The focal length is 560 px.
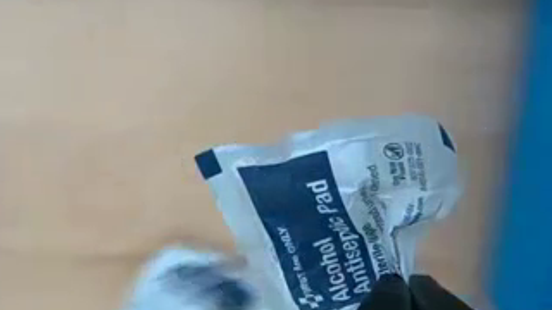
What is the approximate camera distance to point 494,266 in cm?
20.2

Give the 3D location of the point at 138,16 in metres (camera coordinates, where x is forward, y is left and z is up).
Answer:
(0.193, 0.044, 0.045)

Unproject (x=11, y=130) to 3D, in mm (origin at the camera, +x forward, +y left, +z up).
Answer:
(204, 89, 8)

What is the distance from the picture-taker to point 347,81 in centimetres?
19.5

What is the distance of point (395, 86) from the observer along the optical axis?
0.195m

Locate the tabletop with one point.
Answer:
(21, 107)

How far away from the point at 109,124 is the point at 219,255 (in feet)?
0.199

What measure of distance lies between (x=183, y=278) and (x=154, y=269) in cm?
1.1

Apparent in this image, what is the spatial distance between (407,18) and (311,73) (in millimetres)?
38

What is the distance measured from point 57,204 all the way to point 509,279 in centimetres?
16.2

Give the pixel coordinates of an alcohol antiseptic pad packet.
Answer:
(344,228)

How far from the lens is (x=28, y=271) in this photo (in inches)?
8.56

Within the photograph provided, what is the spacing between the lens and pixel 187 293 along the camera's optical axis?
0.213 m

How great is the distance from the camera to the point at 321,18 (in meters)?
0.191

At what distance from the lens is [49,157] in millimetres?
206

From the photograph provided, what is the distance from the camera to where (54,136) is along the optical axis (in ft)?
0.669
